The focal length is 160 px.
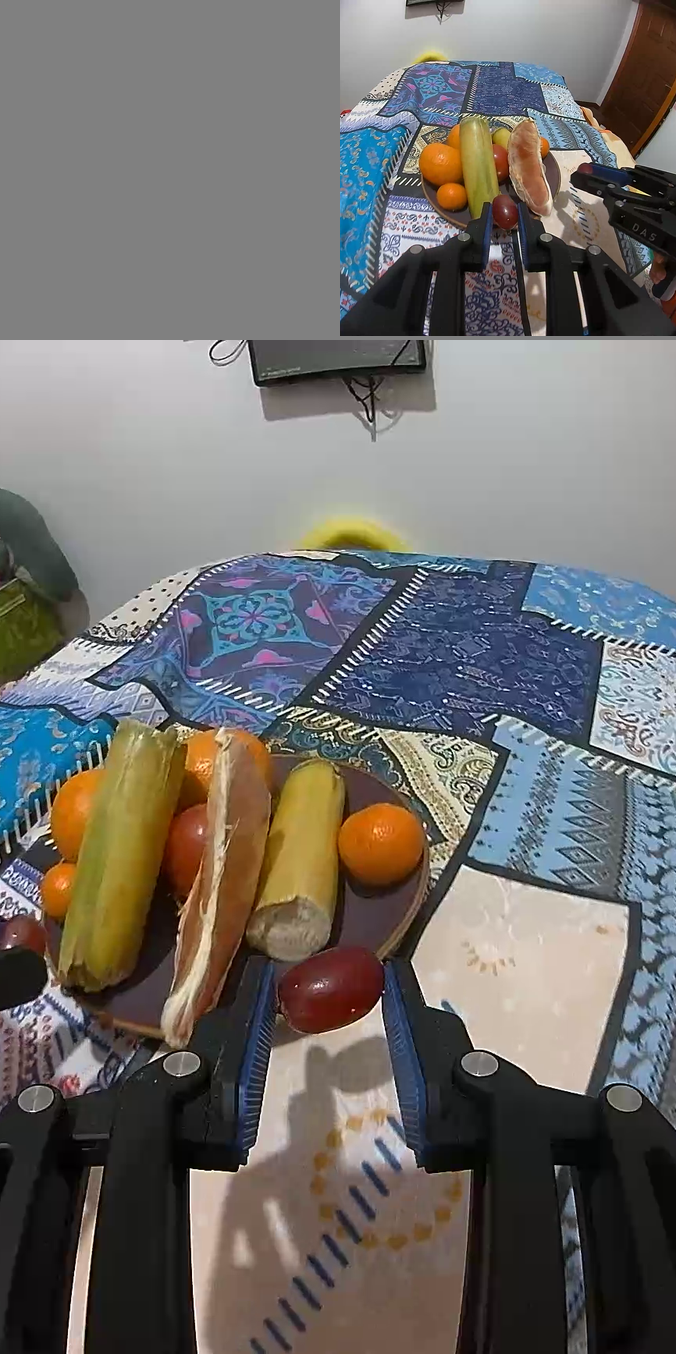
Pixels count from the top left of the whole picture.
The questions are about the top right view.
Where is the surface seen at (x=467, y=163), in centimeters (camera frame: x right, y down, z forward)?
(-4.1, -0.5, 15.5)

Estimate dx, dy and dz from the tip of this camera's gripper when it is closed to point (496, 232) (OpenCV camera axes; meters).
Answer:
(-0.012, 0.042, 0.046)

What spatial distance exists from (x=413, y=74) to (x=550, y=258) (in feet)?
1.543

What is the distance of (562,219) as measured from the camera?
0.644ft

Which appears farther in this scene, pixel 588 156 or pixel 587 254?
pixel 588 156

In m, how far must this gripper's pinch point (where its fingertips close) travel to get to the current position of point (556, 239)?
0.061

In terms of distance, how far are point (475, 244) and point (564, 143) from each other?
287 millimetres

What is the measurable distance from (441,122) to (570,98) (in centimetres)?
38.3

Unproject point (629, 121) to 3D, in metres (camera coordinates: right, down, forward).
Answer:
(1.519, -0.579, 1.500)

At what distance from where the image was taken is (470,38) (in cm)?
84.8

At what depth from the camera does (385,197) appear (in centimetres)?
16.0

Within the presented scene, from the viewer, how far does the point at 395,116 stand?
23.7cm

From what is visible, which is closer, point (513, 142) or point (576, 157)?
point (513, 142)

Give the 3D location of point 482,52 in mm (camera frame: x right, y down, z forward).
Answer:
(-192, -890, 980)

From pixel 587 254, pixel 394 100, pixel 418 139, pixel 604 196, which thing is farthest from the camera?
pixel 394 100

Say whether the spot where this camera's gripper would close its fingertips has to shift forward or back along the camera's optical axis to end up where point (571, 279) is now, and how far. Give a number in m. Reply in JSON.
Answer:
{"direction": "back", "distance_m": 0.081}

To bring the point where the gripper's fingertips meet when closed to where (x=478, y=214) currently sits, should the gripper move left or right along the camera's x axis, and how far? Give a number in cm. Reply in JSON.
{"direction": "left", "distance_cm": 2.7}

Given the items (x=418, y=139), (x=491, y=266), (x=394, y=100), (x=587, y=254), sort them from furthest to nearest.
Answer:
(x=394, y=100) → (x=418, y=139) → (x=491, y=266) → (x=587, y=254)

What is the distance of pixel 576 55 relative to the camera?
1.211 metres

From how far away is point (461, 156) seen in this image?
0.530ft

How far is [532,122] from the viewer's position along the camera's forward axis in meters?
0.160

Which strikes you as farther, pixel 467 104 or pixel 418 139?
pixel 467 104

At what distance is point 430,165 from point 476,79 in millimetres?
364

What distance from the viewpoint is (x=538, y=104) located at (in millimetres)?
398

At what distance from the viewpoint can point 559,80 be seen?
0.479 meters

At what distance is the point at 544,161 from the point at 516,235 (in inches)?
4.74

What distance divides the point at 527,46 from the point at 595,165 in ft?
4.404
